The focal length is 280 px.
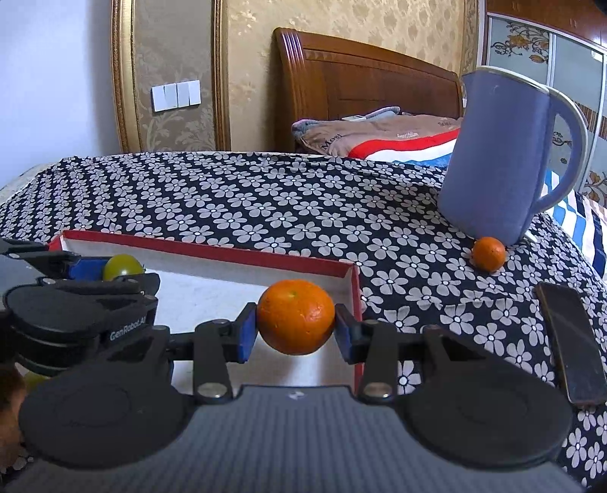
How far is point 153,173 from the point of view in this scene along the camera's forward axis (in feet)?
1.497

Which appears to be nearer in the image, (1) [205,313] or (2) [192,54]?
(1) [205,313]

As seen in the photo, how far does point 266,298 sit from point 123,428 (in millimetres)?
96

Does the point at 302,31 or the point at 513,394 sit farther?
the point at 302,31

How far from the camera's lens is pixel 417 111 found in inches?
61.55

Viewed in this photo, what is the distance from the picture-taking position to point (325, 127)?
1024 millimetres

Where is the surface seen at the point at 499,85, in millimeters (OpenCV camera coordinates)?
(255, -193, 244)

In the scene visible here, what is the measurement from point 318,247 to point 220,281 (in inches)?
4.36

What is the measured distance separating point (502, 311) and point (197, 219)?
364 mm

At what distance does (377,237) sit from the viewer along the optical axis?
12.74 inches

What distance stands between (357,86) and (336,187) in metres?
1.070

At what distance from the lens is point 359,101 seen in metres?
1.253

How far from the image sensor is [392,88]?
136.7cm

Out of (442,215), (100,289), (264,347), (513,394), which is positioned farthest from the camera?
(442,215)

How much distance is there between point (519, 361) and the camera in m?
0.172

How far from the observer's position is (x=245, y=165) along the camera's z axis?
0.474 metres

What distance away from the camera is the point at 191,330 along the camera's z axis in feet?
0.668

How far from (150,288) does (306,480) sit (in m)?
0.173

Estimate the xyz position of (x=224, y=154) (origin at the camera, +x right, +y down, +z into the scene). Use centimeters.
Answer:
(-13.8, -16.8, 53.0)

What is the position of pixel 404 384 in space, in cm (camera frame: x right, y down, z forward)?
(7.7, 10.2, 17.1)

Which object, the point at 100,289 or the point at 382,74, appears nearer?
the point at 100,289

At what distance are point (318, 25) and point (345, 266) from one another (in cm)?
131.1

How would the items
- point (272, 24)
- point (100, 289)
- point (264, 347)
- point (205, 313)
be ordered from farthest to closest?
point (272, 24) > point (205, 313) > point (264, 347) > point (100, 289)
